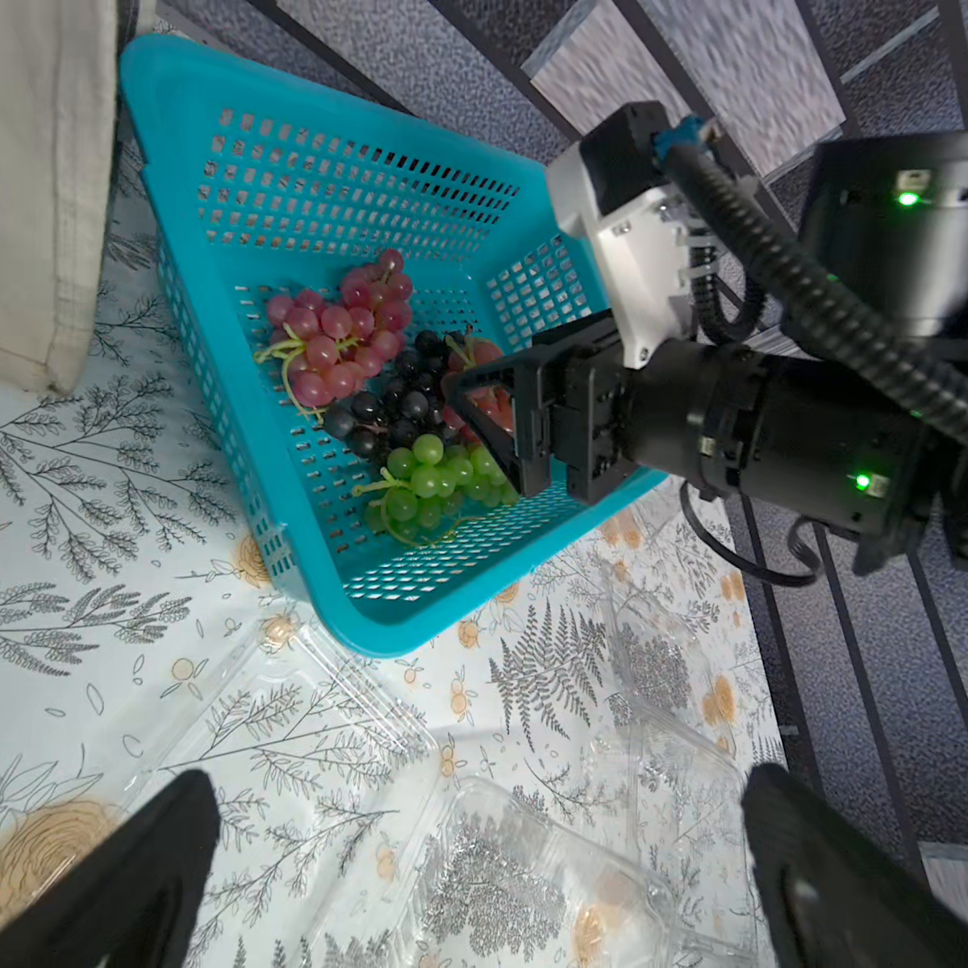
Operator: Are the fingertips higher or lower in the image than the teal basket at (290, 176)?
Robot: Lower.
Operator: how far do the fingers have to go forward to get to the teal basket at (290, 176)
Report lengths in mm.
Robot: 290 millimeters.
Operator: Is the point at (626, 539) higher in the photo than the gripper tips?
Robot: Yes.
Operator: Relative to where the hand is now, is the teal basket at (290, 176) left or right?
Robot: Left.
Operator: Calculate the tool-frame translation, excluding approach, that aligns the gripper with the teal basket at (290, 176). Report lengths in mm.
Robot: 104 millimeters left, 93 millimeters up.
